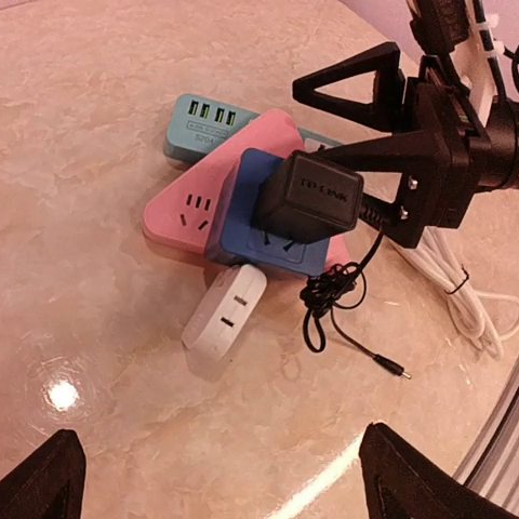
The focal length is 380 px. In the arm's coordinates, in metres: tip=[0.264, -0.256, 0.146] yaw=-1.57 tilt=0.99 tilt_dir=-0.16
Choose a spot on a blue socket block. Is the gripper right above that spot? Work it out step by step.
Blue socket block: pixel (235, 242)
Where the gripper would land: (168, 453)
Gap right in the picture ≈ 0.022 m
Gap up in the picture ≈ 0.100 m
Picture right, in the arm's axes = (cos(yaw), sin(yaw)) = (cos(-1.57), sin(-1.57)) = (0.001, -1.000)
Picture up, in the arm's axes = (-sin(yaw), cos(yaw)) = (1.000, 0.001)
Move = gap right × picture right + gap up × picture up = 0.022 × (0.001, -1.000) + 0.100 × (1.000, 0.001) = (0.100, -0.022) m
New position = tip + move = (0.264, -0.256) + (0.100, -0.022) = (0.364, -0.278) m
Distance to move = √(0.100² + (-0.022)²) = 0.102 m
Lined up (within 0.02 m)? 0.102 ≥ 0.02, so no
